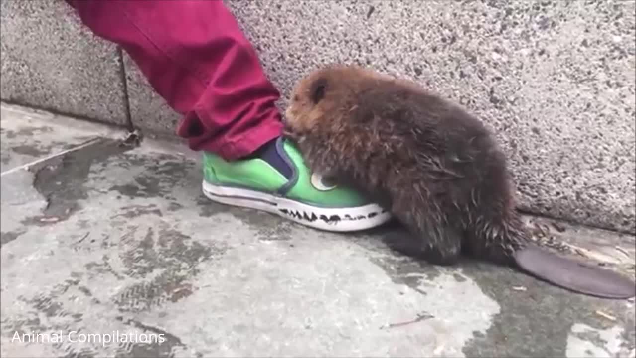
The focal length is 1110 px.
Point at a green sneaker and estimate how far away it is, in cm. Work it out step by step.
Pixel: (289, 192)
Opposite edges: (202, 168), (388, 219)
Apparent size = sqrt((388 - 202)**2 + (219 - 168)**2) = 193 px
Physical size ~ 18.7 cm
Distance from the camera = focal length * physical size / apparent size = 1110 * 18.7 / 193 = 107.5 cm
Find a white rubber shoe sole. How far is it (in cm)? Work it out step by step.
Pixel: (300, 210)
Opposite edges: (203, 192), (386, 221)
Apparent size = sqrt((386 - 203)**2 + (221 - 192)**2) = 185 px
Physical size ~ 17.9 cm
Distance from the camera = focal length * physical size / apparent size = 1110 * 17.9 / 185 = 107.4 cm
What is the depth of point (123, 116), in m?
1.309
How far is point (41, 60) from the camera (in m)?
1.342
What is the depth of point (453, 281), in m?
0.988
